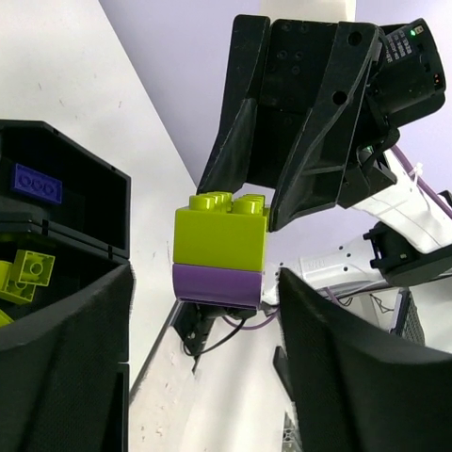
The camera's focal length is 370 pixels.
1. Would tapping the purple brick seen at column 29, row 183 from the left move it closer to the middle of the image?
Yes.
2. When swapping the purple brick seen at column 29, row 183 and the block seen at column 220, row 233, which object travels toward the right of the frame: the purple brick seen at column 29, row 183 or the block seen at column 220, row 233?
The purple brick.
3. Would a camera move just long enough to touch the block seen at column 220, row 233 be too short to touch the purple brick seen at column 29, row 183?
Yes.
4. If two balls were rolled at equal speed straight from the camera, one to the purple brick seen at column 29, row 183 and one to the block seen at column 220, row 233, which object would be hit later, the block seen at column 220, row 233 or the purple brick seen at column 29, row 183?
The purple brick.
